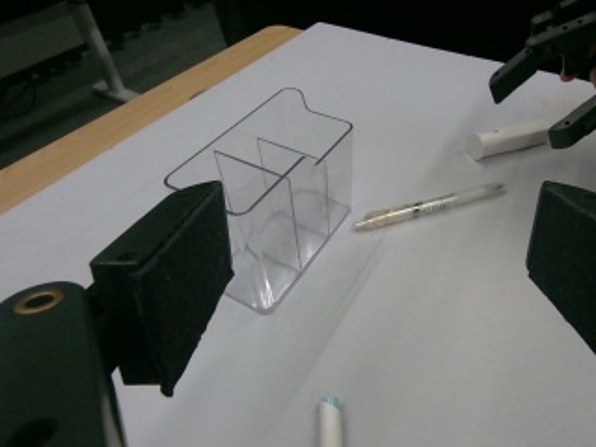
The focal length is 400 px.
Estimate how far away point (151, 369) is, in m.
0.07
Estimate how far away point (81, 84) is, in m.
1.87
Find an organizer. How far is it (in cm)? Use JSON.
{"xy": [267, 198], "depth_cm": 22.7}
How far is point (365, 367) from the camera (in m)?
0.26
